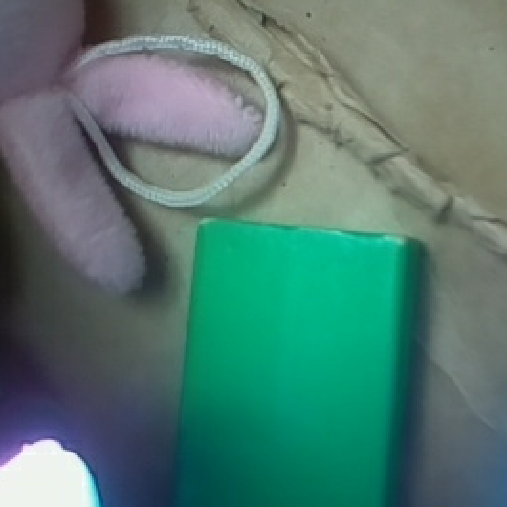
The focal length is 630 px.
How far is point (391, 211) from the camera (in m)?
0.105
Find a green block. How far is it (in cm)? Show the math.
Location: (299, 330)
Opposite edges: (181, 441), (396, 462)
Span in the image = √((396 - 181)² + (462 - 441)²) = 216 px
True span ≈ 3.2 cm
Distance = focal length × true span / span in the image = 630 × 3.2 / 216 = 9.3 cm
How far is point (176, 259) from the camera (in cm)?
10.9
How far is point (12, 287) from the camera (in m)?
0.110
